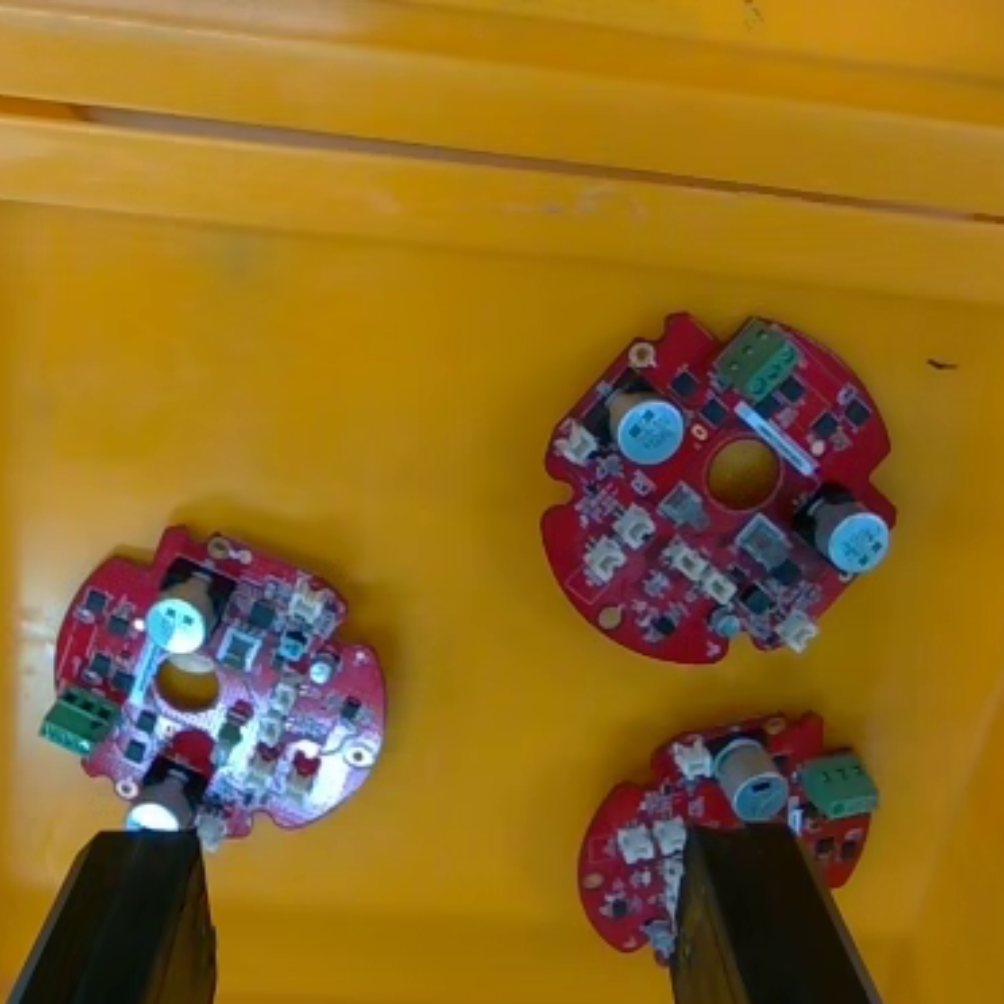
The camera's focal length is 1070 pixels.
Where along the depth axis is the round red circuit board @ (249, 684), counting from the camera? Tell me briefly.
In this image, the depth of the round red circuit board @ (249, 684) is roughly 28.3cm.
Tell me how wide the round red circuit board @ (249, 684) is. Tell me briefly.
Edge to edge, the round red circuit board @ (249, 684) spans 9.2cm.
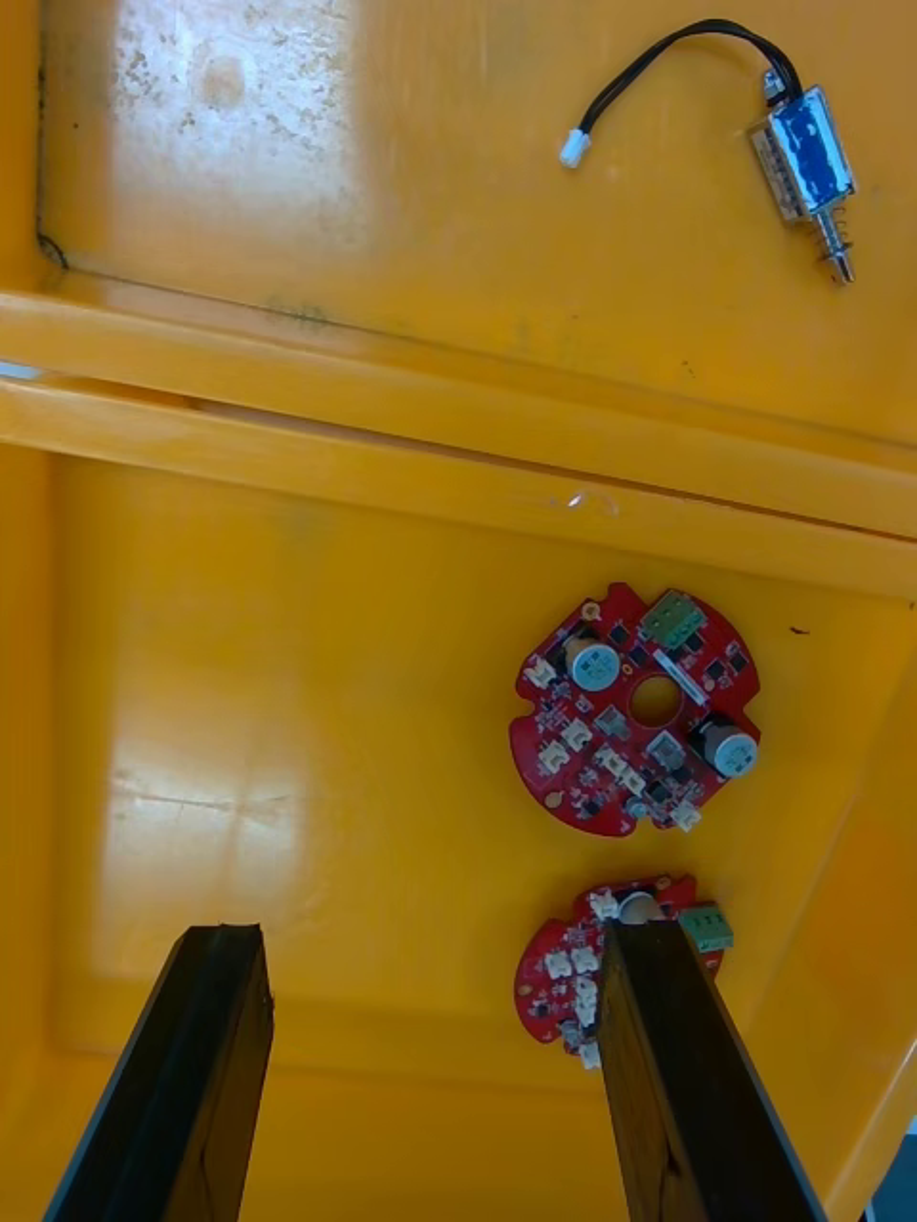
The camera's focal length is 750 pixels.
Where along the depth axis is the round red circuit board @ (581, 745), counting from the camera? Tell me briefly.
In this image, the depth of the round red circuit board @ (581, 745) is roughly 26.0cm.
